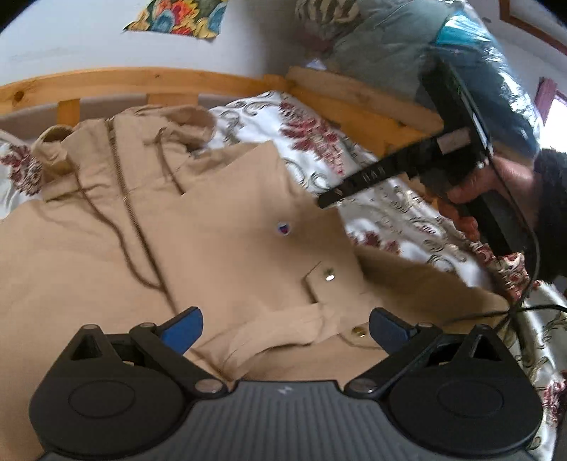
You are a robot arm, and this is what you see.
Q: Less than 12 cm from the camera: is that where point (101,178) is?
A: No.
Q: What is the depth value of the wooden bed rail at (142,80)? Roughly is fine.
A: About 37 cm.
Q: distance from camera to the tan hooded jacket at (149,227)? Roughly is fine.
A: About 27 cm.
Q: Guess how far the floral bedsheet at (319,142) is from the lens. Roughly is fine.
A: About 49 cm.
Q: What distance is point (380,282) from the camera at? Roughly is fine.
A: About 31 cm.
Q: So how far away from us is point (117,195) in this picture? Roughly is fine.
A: About 26 cm.
